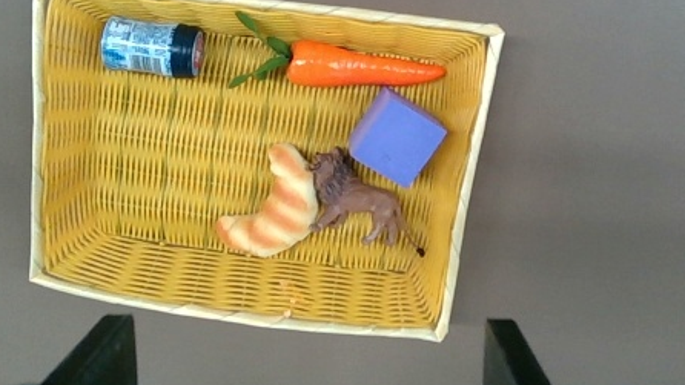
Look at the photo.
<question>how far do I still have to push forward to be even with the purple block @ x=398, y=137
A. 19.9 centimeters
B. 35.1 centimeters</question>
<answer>B.</answer>
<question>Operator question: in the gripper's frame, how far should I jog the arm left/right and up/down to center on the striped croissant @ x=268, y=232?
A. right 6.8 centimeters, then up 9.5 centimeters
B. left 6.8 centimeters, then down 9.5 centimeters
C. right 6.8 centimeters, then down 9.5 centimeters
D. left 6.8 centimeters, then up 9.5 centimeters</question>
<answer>B.</answer>
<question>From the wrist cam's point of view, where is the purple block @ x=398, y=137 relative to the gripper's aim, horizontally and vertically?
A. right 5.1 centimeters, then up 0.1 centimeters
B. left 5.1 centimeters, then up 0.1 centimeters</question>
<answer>A.</answer>
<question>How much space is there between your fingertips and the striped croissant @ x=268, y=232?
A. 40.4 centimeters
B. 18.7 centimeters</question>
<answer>A.</answer>
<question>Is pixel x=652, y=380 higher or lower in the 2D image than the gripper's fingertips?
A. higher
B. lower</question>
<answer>B.</answer>
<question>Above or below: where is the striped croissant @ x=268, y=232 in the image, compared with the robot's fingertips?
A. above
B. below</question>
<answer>A.</answer>
